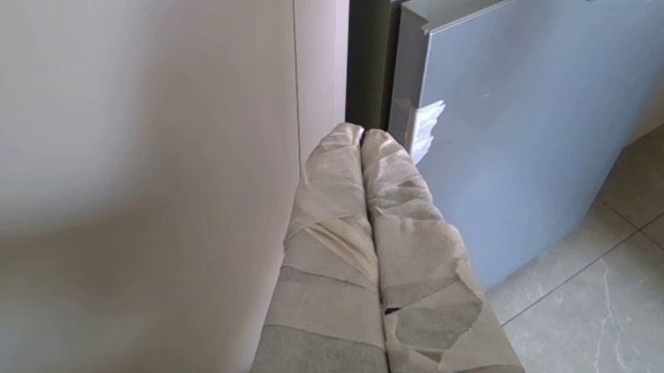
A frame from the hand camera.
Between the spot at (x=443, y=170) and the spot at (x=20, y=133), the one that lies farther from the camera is the spot at (x=443, y=170).
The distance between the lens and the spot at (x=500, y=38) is 614 mm.
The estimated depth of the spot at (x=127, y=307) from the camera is 652 mm.
